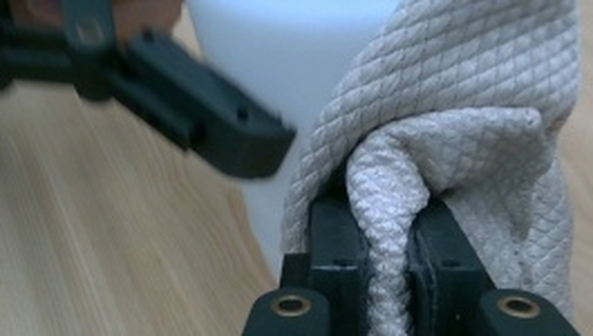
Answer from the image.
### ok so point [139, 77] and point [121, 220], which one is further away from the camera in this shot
point [121, 220]

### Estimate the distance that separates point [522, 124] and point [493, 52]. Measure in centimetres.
1.4

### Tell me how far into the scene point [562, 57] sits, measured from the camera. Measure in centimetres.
8.3

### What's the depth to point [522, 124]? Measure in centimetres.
8.3

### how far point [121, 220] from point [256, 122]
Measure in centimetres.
14.3

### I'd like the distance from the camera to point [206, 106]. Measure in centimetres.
11.9

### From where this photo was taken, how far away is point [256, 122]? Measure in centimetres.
10.0

